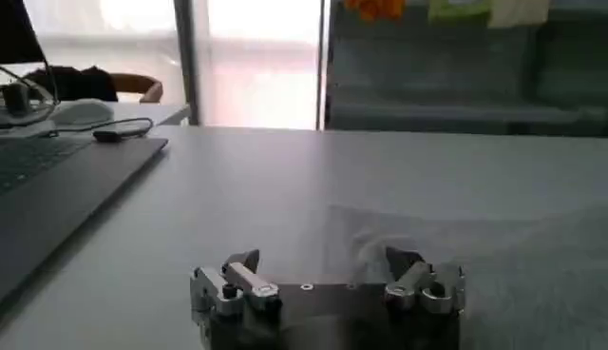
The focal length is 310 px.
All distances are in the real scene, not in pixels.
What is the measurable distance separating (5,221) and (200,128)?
351mm

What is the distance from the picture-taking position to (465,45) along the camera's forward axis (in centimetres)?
136.6

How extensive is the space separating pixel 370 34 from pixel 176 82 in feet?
3.441

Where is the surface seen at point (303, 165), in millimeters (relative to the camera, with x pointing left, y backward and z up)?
(2, -430, 18)

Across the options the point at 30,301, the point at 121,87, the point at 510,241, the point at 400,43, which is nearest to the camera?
the point at 30,301

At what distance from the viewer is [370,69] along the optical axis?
55.63 inches

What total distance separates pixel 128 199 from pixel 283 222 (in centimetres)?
17.2

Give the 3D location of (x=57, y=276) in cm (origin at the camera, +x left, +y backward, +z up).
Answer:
(17.9, -22.5, -7.1)

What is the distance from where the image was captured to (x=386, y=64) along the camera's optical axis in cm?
140.1

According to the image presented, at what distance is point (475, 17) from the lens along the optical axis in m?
0.989

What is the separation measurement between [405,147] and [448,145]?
8.2cm

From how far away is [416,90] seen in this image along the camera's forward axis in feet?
4.541

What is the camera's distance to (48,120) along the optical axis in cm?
61.0

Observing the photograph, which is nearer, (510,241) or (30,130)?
(510,241)

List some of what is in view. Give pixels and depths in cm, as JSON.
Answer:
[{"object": "soft grey cloth", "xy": [532, 275], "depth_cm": 24.0}]

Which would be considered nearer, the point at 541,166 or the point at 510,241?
the point at 510,241

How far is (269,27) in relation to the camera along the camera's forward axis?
1539 mm

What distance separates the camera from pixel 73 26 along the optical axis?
1608mm
